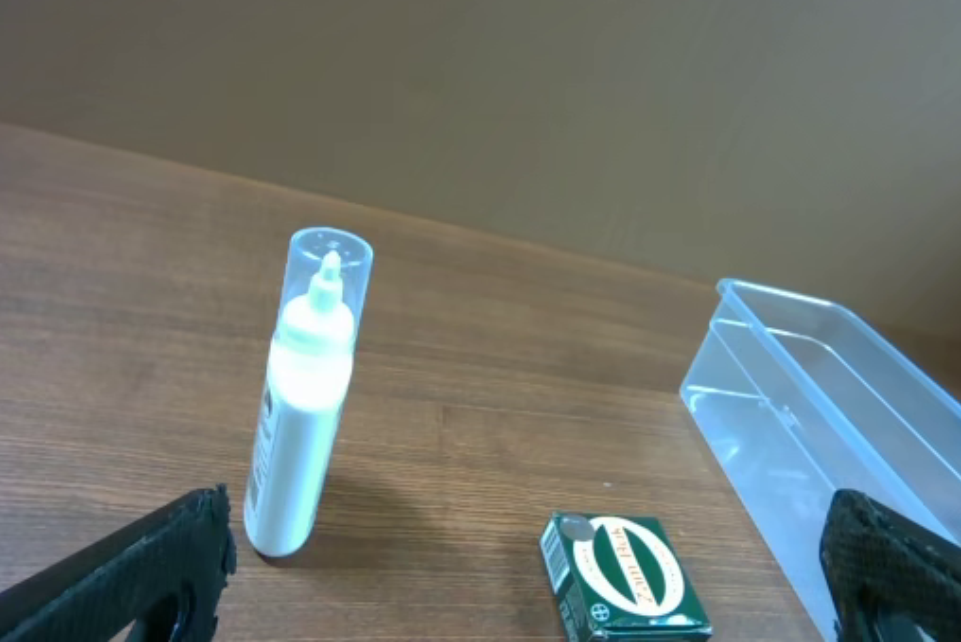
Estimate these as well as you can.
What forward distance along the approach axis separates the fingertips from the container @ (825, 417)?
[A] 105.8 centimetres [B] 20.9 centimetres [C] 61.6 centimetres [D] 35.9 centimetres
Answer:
B
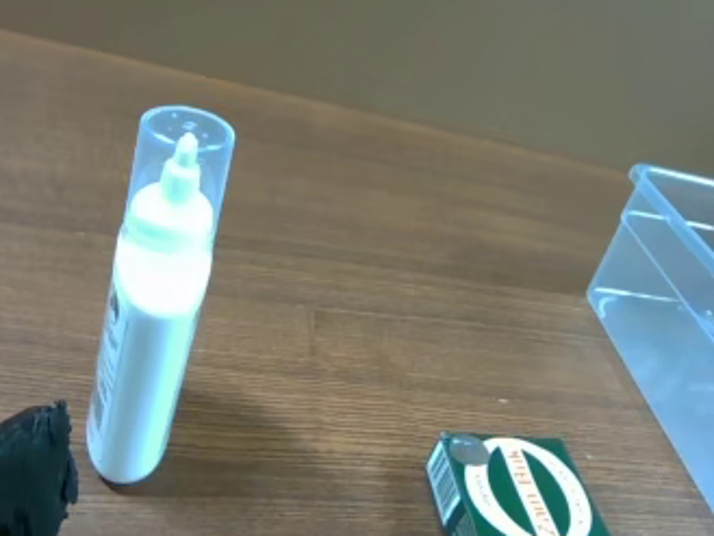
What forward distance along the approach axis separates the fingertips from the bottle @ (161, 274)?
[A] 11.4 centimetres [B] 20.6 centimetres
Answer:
A
